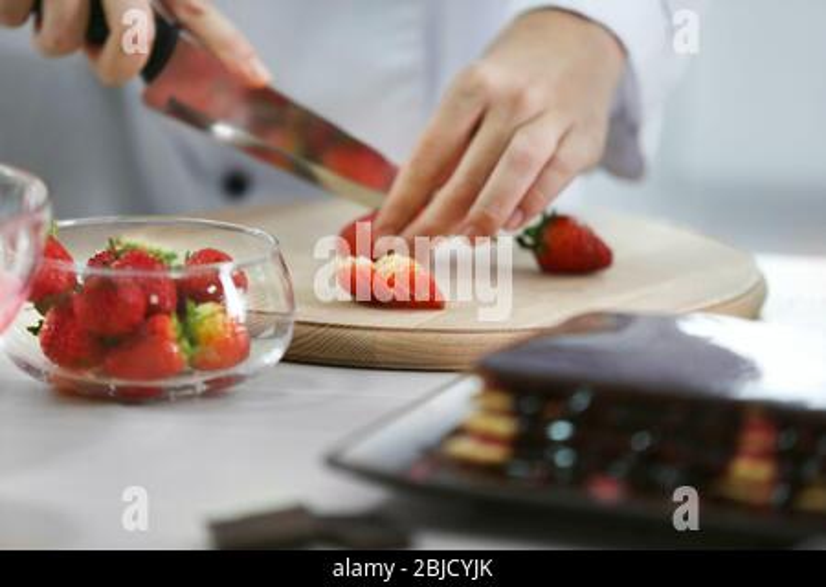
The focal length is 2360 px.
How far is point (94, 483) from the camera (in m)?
0.819
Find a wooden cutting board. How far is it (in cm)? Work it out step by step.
Location: (536, 296)
Opposite edges: (298, 303), (760, 277)
Size in the image = √((760 − 298)² + (303 − 277)²) = 463 px
Real size ≈ 20.1 cm
Depth = focal length × real size ÷ size in the image = 2360 × 20.1 ÷ 463 = 102.5 cm
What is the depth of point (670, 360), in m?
0.791
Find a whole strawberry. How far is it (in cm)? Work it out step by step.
Location: (566, 246)
Opposite edges: (522, 233), (612, 259)
Size in the image = √((612 − 522)² + (259 − 233)²) = 94 px
Real size ≈ 4.2 cm
Depth = focal length × real size ÷ size in the image = 2360 × 4.2 ÷ 94 = 105.4 cm
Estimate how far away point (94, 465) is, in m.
0.834
